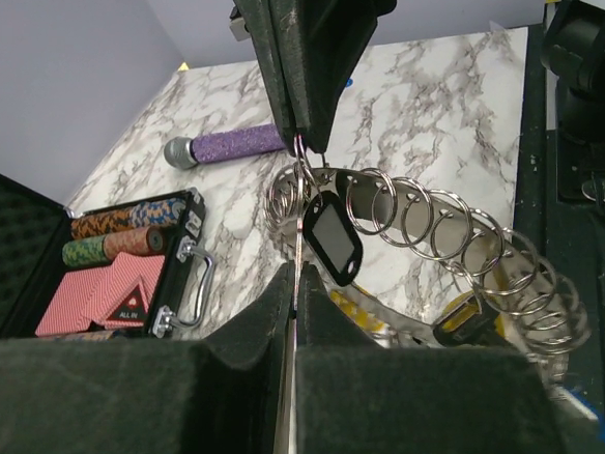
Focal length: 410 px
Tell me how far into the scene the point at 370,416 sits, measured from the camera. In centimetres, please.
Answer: About 3.0 centimetres.
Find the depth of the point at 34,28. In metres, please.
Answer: About 0.665 metres.
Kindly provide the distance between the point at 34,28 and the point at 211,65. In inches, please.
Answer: About 14.1 inches.
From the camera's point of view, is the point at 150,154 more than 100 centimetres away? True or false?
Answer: False.
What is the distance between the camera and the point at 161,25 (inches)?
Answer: About 34.9 inches.
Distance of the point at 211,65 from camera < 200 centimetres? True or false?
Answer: True.
